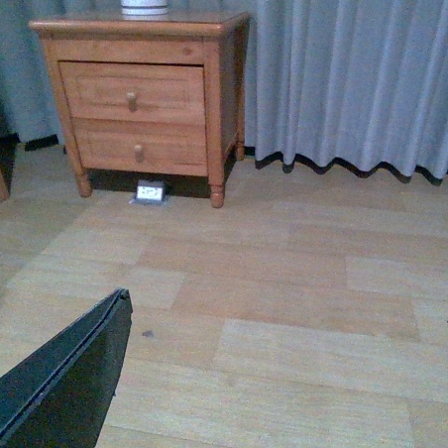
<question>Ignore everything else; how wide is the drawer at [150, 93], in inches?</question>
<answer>approx. 5.3 in</answer>
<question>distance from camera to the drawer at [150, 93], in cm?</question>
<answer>approx. 97.1 cm</answer>
